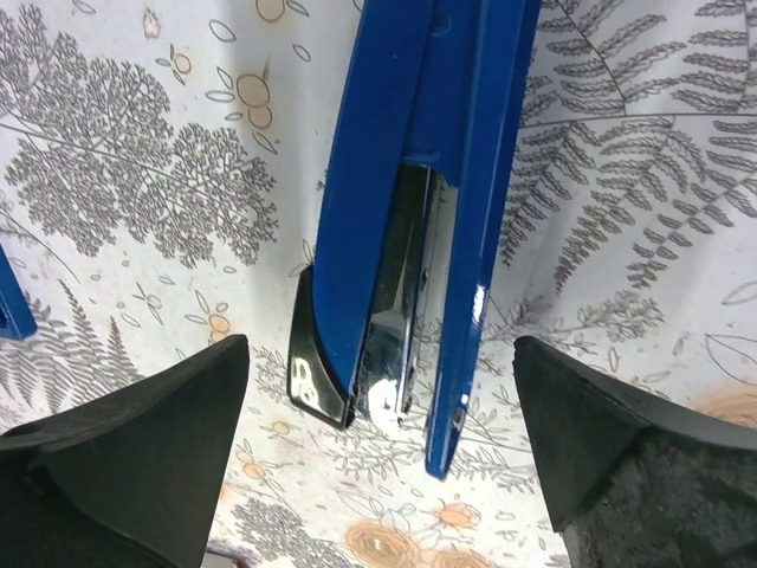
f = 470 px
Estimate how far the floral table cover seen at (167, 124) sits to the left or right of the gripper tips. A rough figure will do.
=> left: 3 inches
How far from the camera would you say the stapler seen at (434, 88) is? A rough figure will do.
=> 4 inches
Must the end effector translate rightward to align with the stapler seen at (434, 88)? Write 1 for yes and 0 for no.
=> 1
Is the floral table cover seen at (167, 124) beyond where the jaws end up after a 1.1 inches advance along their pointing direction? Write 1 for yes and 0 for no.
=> 1
